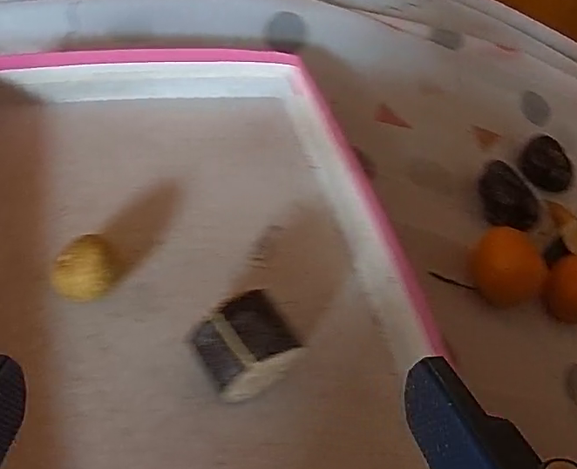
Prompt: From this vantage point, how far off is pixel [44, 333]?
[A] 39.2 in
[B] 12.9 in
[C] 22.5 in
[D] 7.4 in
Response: [D]

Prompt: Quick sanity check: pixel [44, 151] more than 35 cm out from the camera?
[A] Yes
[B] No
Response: [B]

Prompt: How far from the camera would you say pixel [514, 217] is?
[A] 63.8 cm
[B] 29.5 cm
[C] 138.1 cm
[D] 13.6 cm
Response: [B]

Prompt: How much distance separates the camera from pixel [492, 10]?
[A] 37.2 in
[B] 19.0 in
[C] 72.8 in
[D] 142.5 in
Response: [B]

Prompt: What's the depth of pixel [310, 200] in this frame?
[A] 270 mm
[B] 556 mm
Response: [A]

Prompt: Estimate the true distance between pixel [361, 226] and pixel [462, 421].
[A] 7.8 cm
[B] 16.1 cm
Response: [B]

